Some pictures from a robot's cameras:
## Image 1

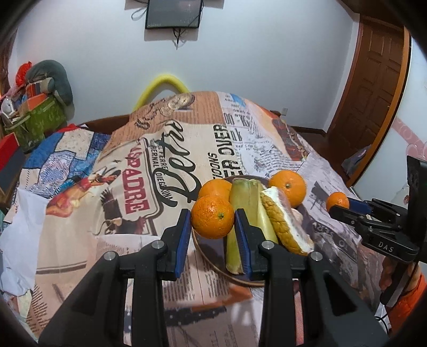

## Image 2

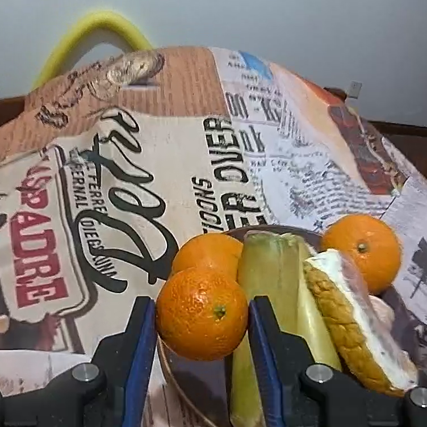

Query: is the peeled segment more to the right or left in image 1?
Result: Right.
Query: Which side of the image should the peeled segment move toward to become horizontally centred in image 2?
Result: Left.
